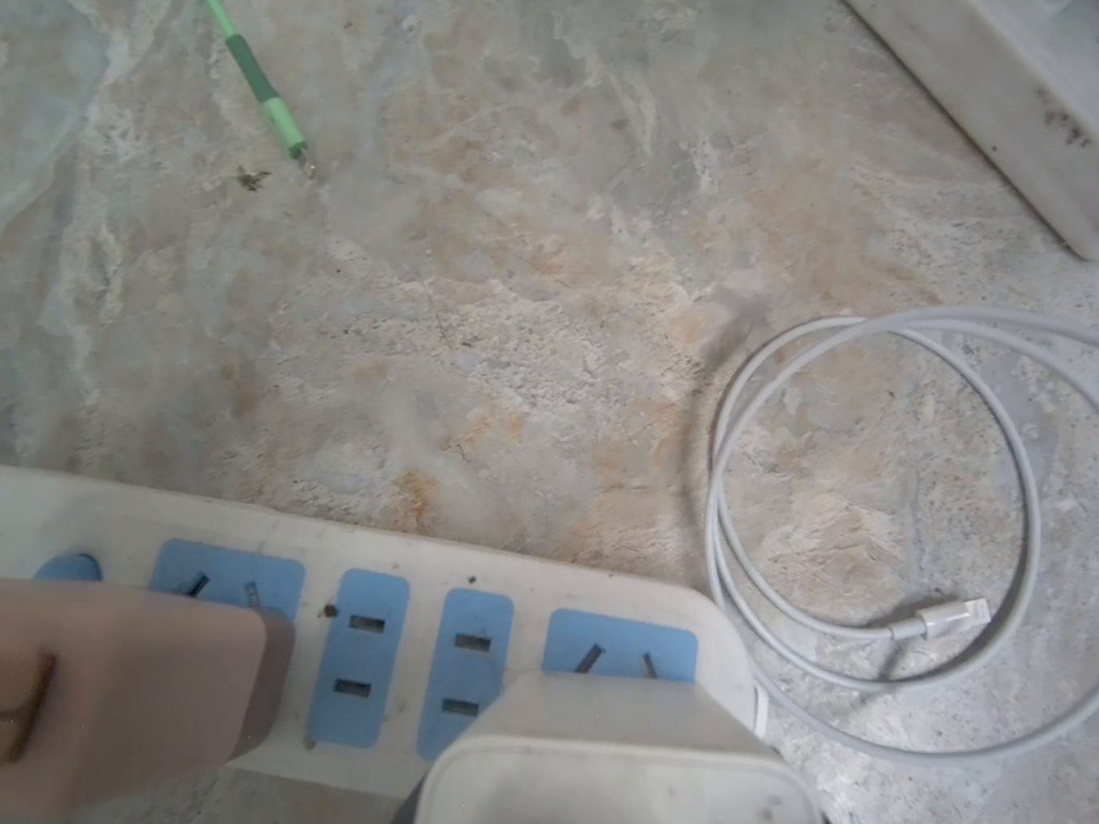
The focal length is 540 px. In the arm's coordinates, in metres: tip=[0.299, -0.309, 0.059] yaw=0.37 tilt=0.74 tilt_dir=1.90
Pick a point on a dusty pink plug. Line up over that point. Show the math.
Dusty pink plug: pixel (64, 690)
Spot straight below the gripper: (601, 709)
Gap right in the picture ≈ -0.079 m
Gap up in the picture ≈ 0.014 m
Picture right, in the arm's axes = (cos(yaw), sin(yaw)) = (cos(0.37), sin(0.37)) = (0.932, 0.362)
Picture up, in the arm's axes = (-sin(yaw), cos(yaw)) = (-0.362, 0.932)
Move = gap right × picture right + gap up × picture up = -0.079 × (0.932, 0.362) + 0.014 × (-0.362, 0.932) = (-0.079, -0.016) m
Goal = tip + move = (0.299, -0.309) + (-0.079, -0.016) = (0.220, -0.325) m
Distance to move = √((-0.079)² + (-0.016)²) = 0.081 m
Already lined up (within 0.02 m)? 0.081 ≥ 0.02, so no
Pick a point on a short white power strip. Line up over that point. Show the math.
Short white power strip: pixel (105, 513)
Spot straight below the gripper: (601, 709)
Gap right in the picture ≈ -0.130 m
Gap up in the picture ≈ 0.047 m
Picture right, in the arm's axes = (cos(yaw), sin(yaw)) = (cos(0.37), sin(0.37)) = (0.932, 0.362)
Picture up, in the arm's axes = (-sin(yaw), cos(yaw)) = (-0.362, 0.932)
Move = gap right × picture right + gap up × picture up = -0.130 × (0.932, 0.362) + 0.047 × (-0.362, 0.932) = (-0.138, -0.003) m
Goal = tip + move = (0.299, -0.309) + (-0.138, -0.003) = (0.161, -0.312) m
Distance to move = √((-0.138)² + (-0.003)²) = 0.138 m
Already lined up (within 0.02 m)? 0.138 ≥ 0.02, so no
